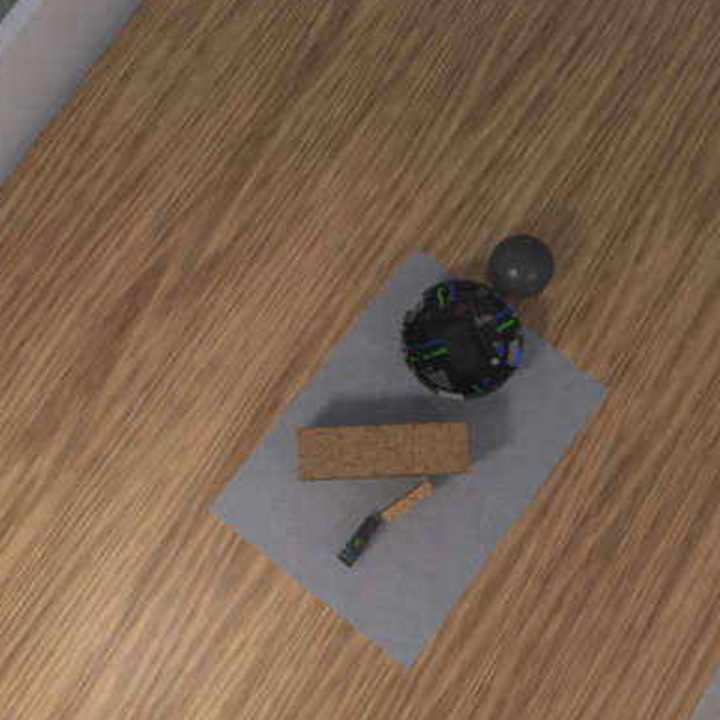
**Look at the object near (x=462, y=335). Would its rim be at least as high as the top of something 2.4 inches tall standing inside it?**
No.

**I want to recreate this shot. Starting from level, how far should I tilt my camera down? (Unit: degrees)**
79

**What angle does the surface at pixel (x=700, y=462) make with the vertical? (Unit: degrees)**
90

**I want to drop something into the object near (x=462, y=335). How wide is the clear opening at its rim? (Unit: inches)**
4.4

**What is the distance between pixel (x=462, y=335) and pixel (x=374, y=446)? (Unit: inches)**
6.6

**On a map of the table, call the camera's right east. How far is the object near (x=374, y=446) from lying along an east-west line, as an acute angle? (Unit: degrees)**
3

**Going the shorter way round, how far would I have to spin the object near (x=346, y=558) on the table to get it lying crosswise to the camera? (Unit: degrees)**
52

